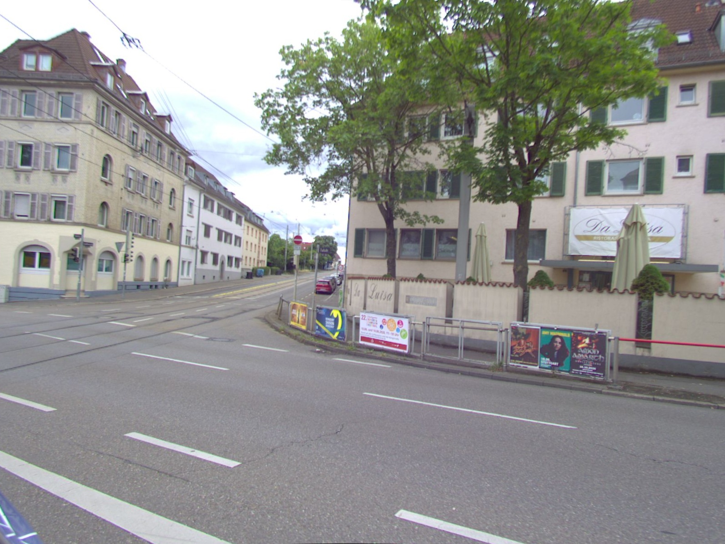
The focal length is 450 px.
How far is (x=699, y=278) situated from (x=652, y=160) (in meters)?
4.91

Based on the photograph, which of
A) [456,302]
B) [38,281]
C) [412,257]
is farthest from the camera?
[38,281]

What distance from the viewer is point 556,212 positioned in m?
20.3

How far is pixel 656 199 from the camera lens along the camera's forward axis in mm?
18760

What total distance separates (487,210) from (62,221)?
2538 cm

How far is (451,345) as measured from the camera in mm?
13297

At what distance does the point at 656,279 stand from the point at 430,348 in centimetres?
577

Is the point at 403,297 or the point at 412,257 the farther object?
the point at 412,257

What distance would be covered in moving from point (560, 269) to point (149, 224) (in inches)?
1195

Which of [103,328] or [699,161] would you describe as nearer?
[103,328]

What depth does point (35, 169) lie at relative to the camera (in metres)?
27.4

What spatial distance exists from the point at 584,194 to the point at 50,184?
3000cm

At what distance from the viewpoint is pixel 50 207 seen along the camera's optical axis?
27.5 meters

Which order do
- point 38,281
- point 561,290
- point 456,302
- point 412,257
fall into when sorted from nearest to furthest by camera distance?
point 561,290 < point 456,302 < point 412,257 < point 38,281

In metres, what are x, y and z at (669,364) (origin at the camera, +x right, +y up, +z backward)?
(6.51, -1.92, -9.79)

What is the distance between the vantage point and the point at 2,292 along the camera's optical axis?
26.9 m

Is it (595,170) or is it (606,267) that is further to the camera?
(595,170)

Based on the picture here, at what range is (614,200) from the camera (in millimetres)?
19372

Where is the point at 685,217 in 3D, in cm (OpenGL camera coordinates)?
(1275, 207, -1822)

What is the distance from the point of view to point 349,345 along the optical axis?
1311cm

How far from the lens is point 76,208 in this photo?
27.4 m

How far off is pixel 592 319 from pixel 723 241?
445 inches

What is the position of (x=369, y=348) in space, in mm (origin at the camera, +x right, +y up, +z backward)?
(200, -2110, -12898)
